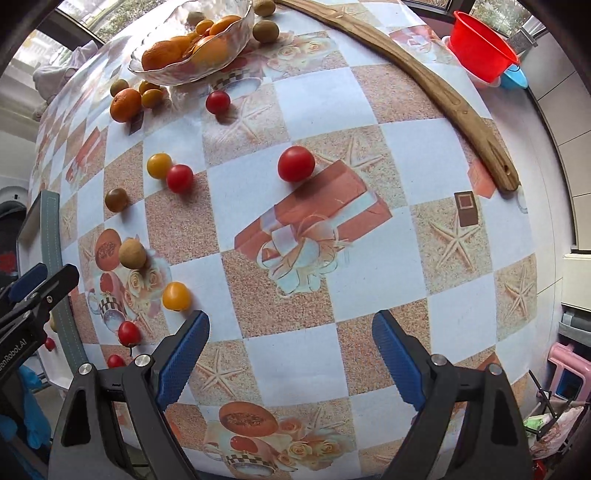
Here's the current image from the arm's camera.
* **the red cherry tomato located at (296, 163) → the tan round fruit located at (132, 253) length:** 13.8 centimetres
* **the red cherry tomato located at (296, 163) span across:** 2.2 centimetres
